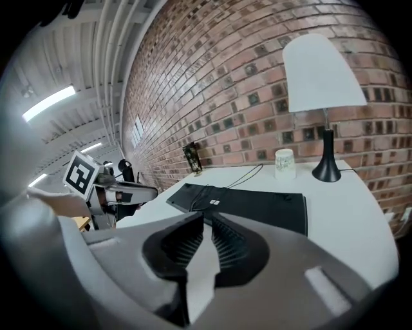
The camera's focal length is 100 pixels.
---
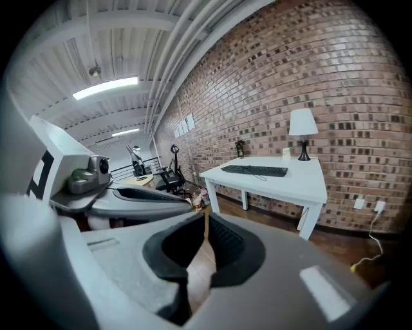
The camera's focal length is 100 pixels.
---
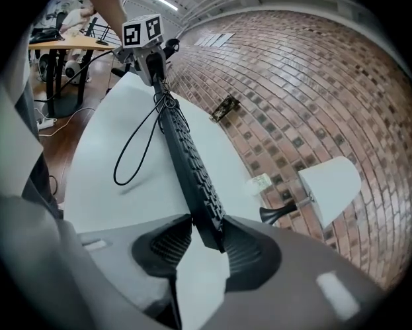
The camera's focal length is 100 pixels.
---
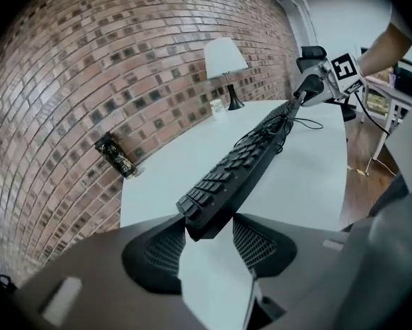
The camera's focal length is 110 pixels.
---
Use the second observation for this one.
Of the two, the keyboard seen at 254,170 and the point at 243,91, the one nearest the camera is the keyboard seen at 254,170.
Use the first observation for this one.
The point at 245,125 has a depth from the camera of 39.9 centimeters.
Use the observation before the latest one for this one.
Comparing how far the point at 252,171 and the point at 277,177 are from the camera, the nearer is the point at 277,177.
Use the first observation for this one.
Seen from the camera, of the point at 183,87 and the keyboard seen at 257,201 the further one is the point at 183,87.
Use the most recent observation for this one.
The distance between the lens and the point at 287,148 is 20.0 centimeters.
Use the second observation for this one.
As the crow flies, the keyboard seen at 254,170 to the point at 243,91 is 87.4 centimeters.
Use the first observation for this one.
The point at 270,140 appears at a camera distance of 35.5 centimeters.
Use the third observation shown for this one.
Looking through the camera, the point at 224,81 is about 67.9 centimeters away.
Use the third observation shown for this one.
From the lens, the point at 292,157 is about 37.7 centimeters away.
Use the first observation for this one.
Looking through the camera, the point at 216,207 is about 24.1 centimeters away.
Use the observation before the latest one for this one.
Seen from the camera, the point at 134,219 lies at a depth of 9.9 centimeters.
